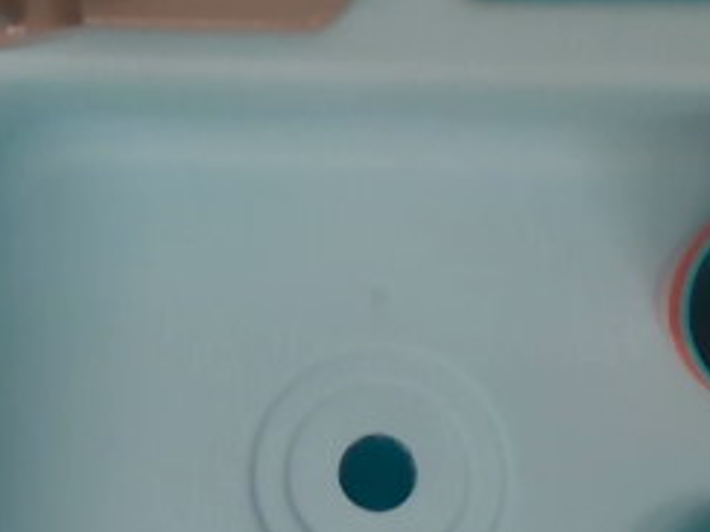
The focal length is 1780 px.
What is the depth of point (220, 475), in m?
0.416
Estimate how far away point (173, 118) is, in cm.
39.9
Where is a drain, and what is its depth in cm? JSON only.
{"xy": [378, 457], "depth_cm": 41.2}
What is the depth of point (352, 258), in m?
0.407
